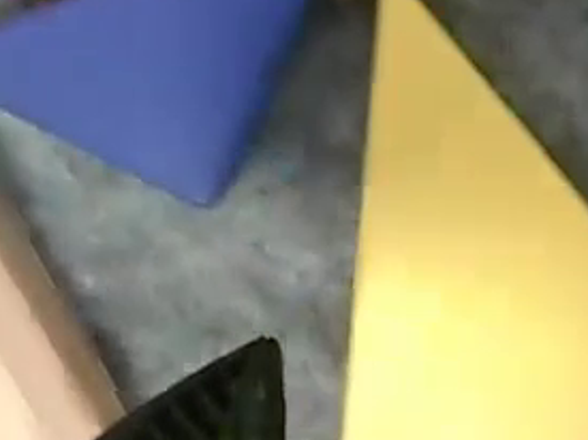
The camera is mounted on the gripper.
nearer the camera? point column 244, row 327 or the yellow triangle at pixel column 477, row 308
the yellow triangle at pixel column 477, row 308

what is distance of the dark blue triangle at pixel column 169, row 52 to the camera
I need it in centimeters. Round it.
~13 centimeters

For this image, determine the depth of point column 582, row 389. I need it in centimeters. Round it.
~13 centimeters

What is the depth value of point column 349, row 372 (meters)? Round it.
~0.13 meters

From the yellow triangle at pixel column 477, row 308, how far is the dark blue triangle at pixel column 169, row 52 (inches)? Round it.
~2 inches

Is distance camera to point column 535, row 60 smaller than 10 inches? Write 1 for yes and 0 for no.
1

